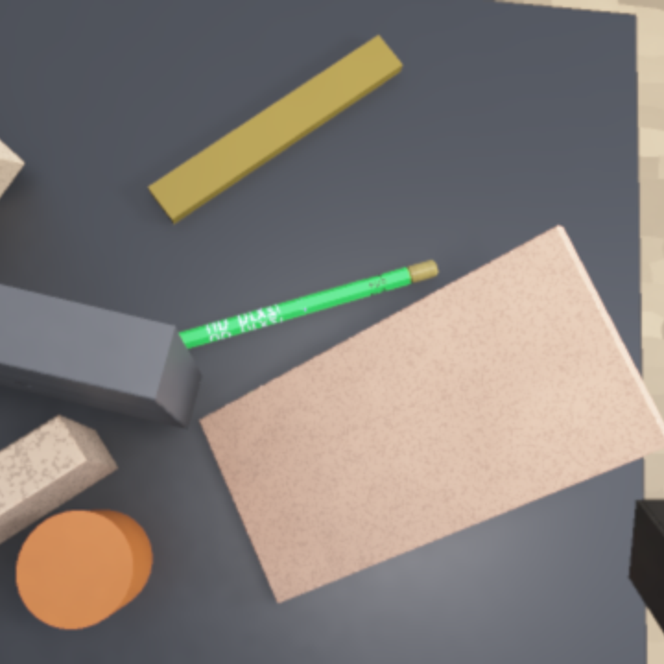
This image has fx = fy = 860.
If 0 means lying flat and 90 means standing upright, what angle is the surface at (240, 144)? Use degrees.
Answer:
about 0 degrees
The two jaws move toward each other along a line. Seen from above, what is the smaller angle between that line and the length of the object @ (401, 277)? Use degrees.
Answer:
about 17 degrees
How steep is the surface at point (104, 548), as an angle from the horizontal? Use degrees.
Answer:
about 0 degrees
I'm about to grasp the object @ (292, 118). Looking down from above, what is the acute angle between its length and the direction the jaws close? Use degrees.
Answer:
about 37 degrees
